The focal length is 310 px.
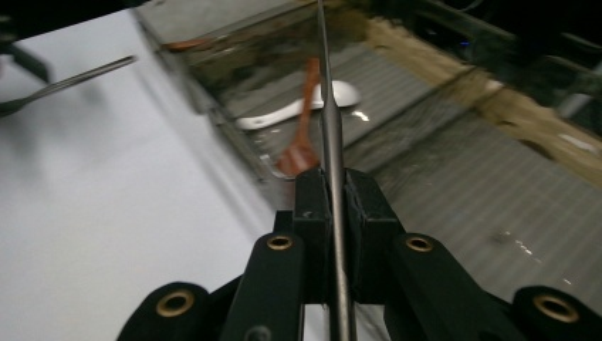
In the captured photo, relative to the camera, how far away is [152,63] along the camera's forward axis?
15.83 inches

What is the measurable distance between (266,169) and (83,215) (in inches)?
7.25

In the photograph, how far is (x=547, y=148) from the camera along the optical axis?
29.2cm

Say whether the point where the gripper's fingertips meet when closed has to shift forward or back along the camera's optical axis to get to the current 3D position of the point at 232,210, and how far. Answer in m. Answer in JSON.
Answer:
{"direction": "forward", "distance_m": 0.154}

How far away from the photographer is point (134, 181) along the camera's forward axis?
29.1cm

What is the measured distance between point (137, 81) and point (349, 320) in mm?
401

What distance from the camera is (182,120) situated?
0.337 meters

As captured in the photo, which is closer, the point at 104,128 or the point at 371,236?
the point at 371,236

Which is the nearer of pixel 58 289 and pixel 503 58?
pixel 58 289

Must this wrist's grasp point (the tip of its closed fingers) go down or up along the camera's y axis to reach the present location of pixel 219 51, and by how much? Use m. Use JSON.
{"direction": "up", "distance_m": 0.123}

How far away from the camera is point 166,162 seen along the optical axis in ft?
0.992

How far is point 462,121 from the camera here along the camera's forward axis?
30.5 cm

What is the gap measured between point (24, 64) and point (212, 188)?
0.735ft

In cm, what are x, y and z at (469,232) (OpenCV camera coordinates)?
(13.5, 5.0, 24.7)

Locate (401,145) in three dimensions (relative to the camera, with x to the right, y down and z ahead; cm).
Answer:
(8.5, -2.1, 26.0)

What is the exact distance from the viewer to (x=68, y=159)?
310 mm

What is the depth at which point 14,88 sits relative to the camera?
0.379 meters

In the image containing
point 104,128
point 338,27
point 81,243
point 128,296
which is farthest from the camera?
point 338,27

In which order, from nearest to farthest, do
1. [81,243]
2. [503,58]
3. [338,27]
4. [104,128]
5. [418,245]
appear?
[418,245] → [81,243] → [503,58] → [104,128] → [338,27]

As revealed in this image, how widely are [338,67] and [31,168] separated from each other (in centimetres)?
34.8

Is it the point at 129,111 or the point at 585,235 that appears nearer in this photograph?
the point at 585,235

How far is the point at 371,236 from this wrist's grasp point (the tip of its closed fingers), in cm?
4.0

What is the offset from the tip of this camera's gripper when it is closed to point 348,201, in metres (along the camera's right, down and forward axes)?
(0.005, 0.002, -0.022)

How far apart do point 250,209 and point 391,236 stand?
204mm

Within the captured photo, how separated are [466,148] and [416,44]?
0.486ft

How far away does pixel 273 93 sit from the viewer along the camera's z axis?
13.95 inches

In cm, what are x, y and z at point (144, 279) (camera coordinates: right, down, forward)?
(-11.9, 8.3, 23.4)
